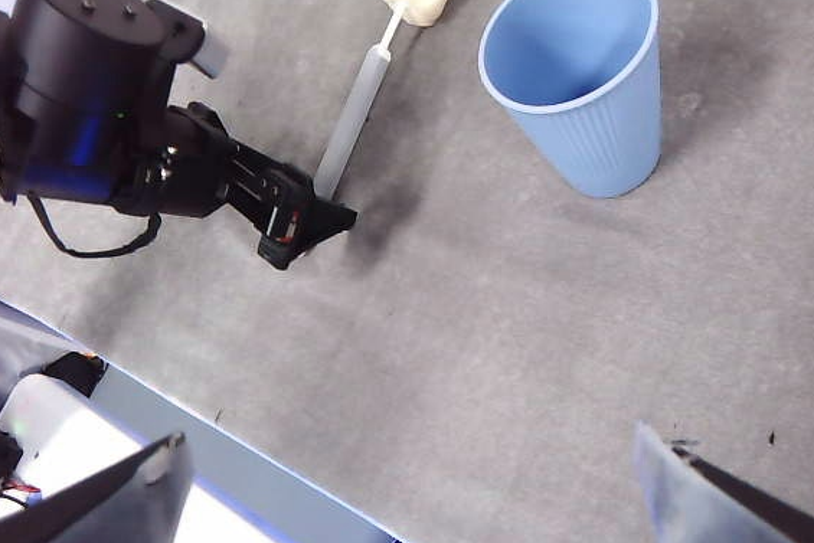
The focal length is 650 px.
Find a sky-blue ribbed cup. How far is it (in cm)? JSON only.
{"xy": [568, 46], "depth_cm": 35.2}
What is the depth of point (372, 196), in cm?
46.5
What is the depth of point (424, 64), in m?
0.483
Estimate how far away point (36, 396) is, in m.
0.545
